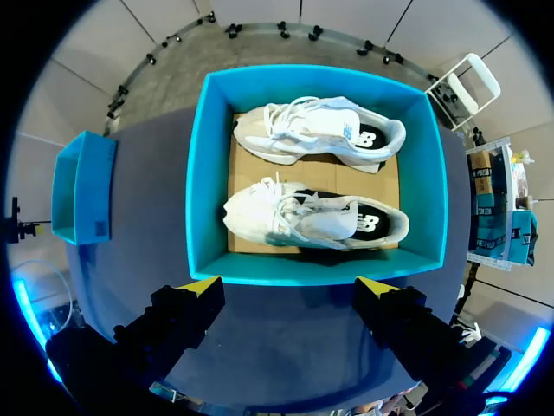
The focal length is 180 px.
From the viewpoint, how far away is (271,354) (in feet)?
1.13

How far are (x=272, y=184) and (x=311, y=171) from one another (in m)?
0.10

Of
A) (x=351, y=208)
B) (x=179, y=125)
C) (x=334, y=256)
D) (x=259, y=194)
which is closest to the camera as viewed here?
(x=351, y=208)

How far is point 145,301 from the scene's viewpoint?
34.2cm

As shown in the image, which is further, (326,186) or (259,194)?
(326,186)

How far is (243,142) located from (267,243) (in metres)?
0.17

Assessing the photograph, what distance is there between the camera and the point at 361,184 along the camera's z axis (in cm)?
33.7

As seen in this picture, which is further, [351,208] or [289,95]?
[289,95]

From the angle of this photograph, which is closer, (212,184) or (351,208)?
(351,208)

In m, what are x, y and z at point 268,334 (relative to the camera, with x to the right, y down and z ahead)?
(-0.046, 0.271, 0.345)

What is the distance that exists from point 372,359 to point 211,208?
1.808 ft

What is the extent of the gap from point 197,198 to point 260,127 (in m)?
0.14

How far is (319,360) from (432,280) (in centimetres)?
35.8

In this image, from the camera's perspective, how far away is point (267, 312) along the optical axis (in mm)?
344

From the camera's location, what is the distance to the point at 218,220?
0.29 meters

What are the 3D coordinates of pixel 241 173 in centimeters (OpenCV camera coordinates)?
(-9.0, -7.6, 33.5)

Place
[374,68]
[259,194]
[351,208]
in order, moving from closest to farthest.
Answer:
[351,208]
[259,194]
[374,68]

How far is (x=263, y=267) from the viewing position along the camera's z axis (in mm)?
250

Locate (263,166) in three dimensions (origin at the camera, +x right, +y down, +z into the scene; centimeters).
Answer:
(-4.9, -8.8, 33.5)

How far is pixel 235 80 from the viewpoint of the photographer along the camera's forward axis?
0.722 feet

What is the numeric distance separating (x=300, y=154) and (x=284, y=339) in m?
0.39

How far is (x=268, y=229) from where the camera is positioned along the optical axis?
25.6cm

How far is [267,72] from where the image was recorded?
0.21m
